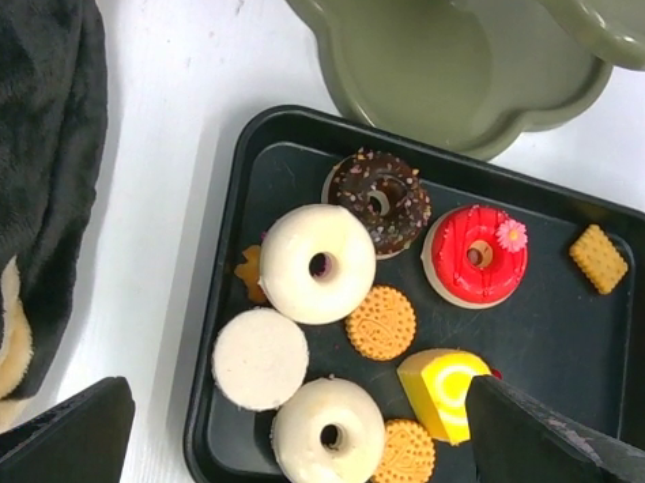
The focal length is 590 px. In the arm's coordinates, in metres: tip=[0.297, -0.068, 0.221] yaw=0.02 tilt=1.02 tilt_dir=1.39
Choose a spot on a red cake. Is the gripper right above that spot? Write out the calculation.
Red cake: pixel (481, 255)
Going straight down, the gripper lands at: (200, 381)
Gap right in the picture ≈ 0.191 m
Gap up in the picture ≈ 0.083 m
Picture right, in the arm's axes = (cos(yaw), sin(yaw)) = (cos(0.02), sin(0.02)) = (1.000, 0.020)
Picture up, in the arm's axes = (-sin(yaw), cos(yaw)) = (-0.020, 1.000)
Move = gap right × picture right + gap up × picture up = 0.191 × (1.000, 0.020) + 0.083 × (-0.020, 1.000) = (0.189, 0.087) m
Goal = tip + move = (0.297, -0.068) + (0.189, 0.087) = (0.486, 0.019) m
Distance to move = √(0.189² + 0.087²) = 0.208 m
Lined up (within 0.02 m)? 0.208 ≥ 0.02, so no
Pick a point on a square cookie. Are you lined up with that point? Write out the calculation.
Square cookie: pixel (599, 260)
Going straight down, the gripper lands at: (200, 381)
Gap right in the picture ≈ 0.298 m
Gap up in the picture ≈ 0.086 m
Picture right, in the arm's axes = (cos(yaw), sin(yaw)) = (cos(0.02), sin(0.02)) = (1.000, 0.020)
Picture up, in the arm's axes = (-sin(yaw), cos(yaw)) = (-0.020, 1.000)
Move = gap right × picture right + gap up × picture up = 0.298 × (1.000, 0.020) + 0.086 × (-0.020, 1.000) = (0.296, 0.092) m
Goal = tip + move = (0.297, -0.068) + (0.296, 0.092) = (0.593, 0.024) m
Distance to move = √(0.296² + 0.092²) = 0.310 m
Lined up (within 0.02 m)? 0.310 ≥ 0.02, so no
